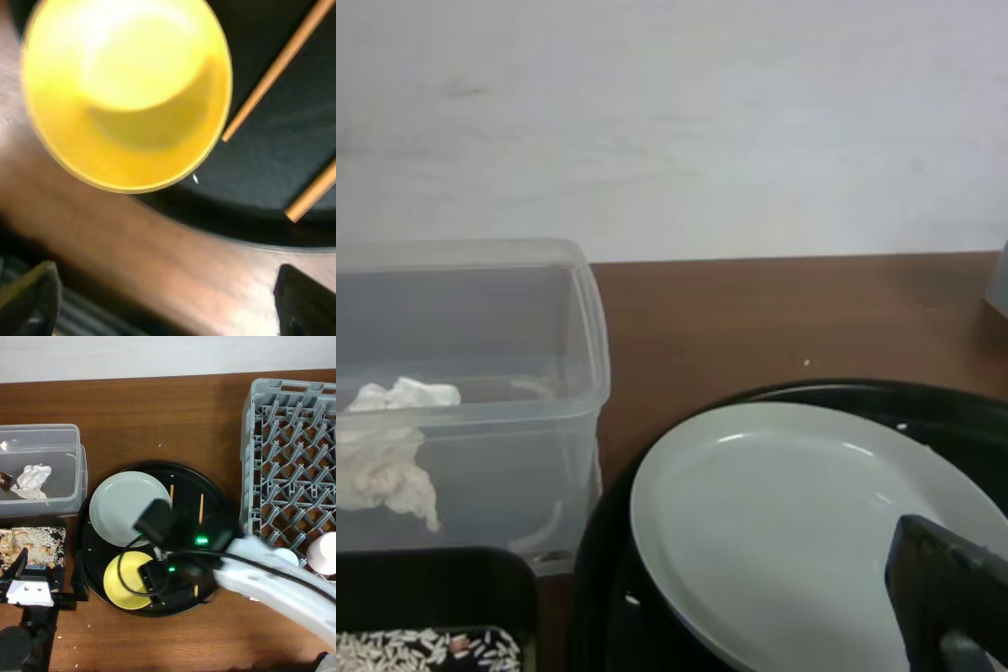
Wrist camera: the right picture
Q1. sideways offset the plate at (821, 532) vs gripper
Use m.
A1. 0.118 m to the right

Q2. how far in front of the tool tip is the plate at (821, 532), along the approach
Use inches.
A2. 6.7 in

